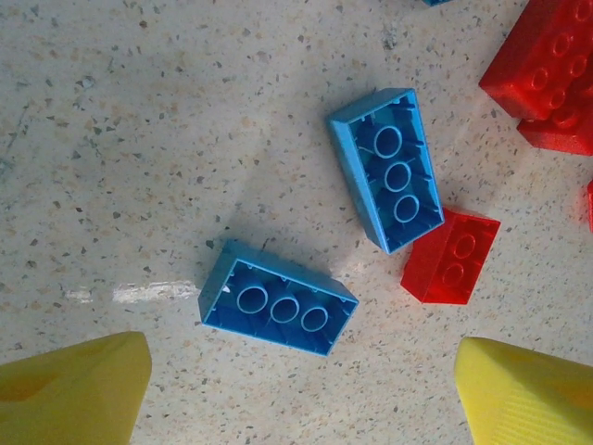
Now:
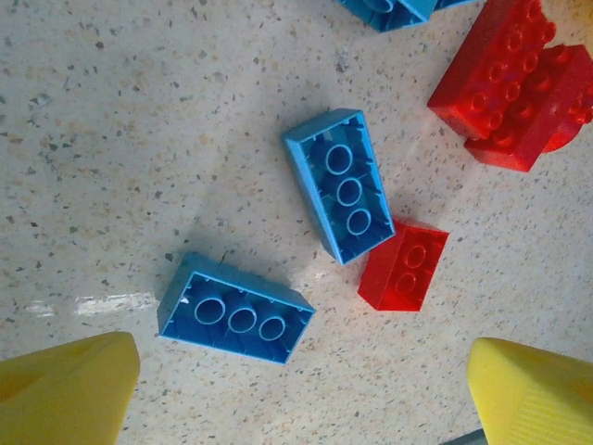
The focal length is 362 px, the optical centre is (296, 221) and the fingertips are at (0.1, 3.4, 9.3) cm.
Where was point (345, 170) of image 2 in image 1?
[393, 153]
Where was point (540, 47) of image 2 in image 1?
out of view
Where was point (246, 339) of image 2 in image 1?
[287, 330]
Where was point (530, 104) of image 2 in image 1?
out of view
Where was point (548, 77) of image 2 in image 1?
out of view
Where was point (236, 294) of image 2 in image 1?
[279, 283]
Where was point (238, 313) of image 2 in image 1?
[281, 303]
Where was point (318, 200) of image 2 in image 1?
[365, 185]
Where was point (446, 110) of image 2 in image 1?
[500, 90]
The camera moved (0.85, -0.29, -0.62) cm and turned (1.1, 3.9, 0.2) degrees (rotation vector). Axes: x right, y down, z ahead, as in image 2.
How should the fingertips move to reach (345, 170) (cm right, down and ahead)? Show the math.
Match in image 1: (393, 153)
Lens distortion: small
With the camera's turn undone = (393, 153) rotated by (-1.1, -3.9, -0.2) degrees = (367, 161)
Disparity in x = 367 − 345 = 22 px
Pixels from centre = 367 − 296 = 71 px
Depth = (focal length × move right − pixels from centre × move ahead) / disparity = (362 × 0.85 − 71 × (-0.62)) / 22 = (307.7 − (-44.02)) / 22 = 351.72 / 22 = 16.0 cm
Right of the camera = (x − centre x) × depth / focal length = (345 − 296) × 16.0 / 362 = 2.2 cm
Down from the camera = (y − centre y) × depth / focal length = (170 − 221) × 16.0 / 362 = -2.3 cm
From the fingertips = (right, down, depth) − fingertips = (2.2, -2.3, 16.0) − (0.1, 3.4, 9.3) = (2.1, -5.7, 6.7) cm
Would closing now pinch that exact spot? no
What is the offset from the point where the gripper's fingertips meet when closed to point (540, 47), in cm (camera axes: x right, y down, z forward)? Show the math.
Match in image 1: out of view, so can't triangulate
Depth by eye ≈ 17.7 cm
Right of the camera ≈ 12.1 cm
Down from the camera ≈ -8.6 cm
From the fingertips = (right, down, depth) − fingertips = (12.1, -8.6, 17.7) − (0.1, 3.4, 9.3) = (12.0, -12.0, 8.4) cm
Would closing now pinch that exact spot? no
